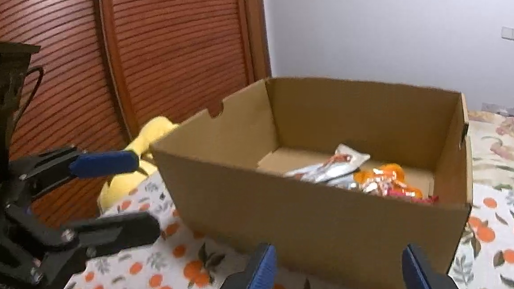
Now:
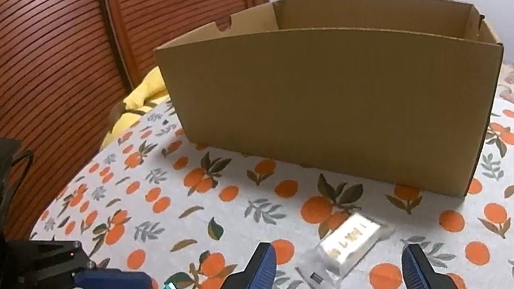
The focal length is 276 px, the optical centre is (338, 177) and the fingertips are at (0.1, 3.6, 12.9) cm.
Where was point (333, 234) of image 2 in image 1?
out of view
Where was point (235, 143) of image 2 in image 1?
[229, 238]
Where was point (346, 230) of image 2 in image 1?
out of view
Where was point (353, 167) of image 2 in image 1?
[335, 275]
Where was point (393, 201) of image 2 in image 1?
out of view
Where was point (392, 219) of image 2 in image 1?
out of view
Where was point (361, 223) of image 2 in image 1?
out of view
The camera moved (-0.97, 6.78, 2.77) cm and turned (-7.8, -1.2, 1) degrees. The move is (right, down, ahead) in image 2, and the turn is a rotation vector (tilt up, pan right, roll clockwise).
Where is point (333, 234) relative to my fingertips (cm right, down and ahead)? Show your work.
Same point in image 1: out of view, so can't triangulate
Depth by eye ~ 17.3 cm
Right of the camera = (x - centre x) * depth / focal length = (333 - 338) * 17.3 / 276 = -0.3 cm
Down from the camera = (y - centre y) * depth / focal length = (234 - 177) * 17.3 / 276 = 3.6 cm
From the fingertips = (right, down, depth) - fingertips = (-0.3, 3.6, 17.3) - (0.1, 3.6, 12.9) = (-0.4, 0.0, 4.4) cm
Between the fingers? no
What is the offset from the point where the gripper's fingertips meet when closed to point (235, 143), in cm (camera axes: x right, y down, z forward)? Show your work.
Same point in image 1: (229, 238)
Lens distortion: too large to triangulate
Depth by eye ~ 26.4 cm
Right of the camera ~ -10.4 cm
Down from the camera ~ -3.4 cm
From the fingertips = (right, down, depth) - fingertips = (-10.4, -3.4, 26.4) - (0.1, 3.6, 12.9) = (-10.5, -7.0, 13.5) cm
Between the fingers? no
